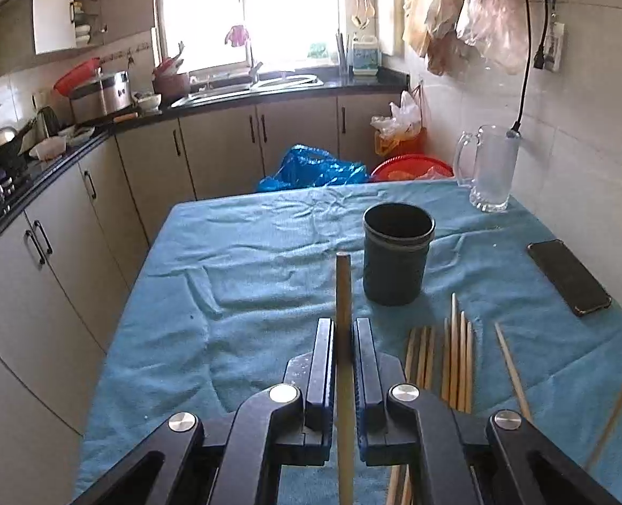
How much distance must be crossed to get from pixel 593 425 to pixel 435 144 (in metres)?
1.182

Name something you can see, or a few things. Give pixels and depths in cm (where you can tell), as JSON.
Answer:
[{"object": "glass mug", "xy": [492, 173]}, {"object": "dark utensil cup", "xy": [398, 253], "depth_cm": 34.4}, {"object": "single wooden chopstick", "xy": [343, 310]}, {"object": "phone", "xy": [568, 277], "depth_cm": 37.9}, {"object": "blue towel", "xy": [251, 293], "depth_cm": 42.7}]

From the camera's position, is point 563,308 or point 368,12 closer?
point 563,308

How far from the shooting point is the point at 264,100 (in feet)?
4.440

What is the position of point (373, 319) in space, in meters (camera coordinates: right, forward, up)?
(0.073, 0.378, -0.079)

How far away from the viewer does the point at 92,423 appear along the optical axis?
0.870 ft

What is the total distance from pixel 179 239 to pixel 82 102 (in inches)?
50.97

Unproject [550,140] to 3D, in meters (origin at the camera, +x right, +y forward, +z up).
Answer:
(0.538, 0.572, 0.255)

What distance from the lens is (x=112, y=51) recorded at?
1485 mm

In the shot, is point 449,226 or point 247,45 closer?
point 449,226

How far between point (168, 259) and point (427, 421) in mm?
508

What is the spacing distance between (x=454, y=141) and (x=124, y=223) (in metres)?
1.526

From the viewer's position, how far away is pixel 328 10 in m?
1.611

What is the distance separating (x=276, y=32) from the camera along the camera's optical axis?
65.93 inches

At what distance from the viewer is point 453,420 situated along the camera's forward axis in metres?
0.062

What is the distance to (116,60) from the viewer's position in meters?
1.526

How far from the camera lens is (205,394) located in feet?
1.006

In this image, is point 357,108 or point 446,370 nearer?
point 446,370
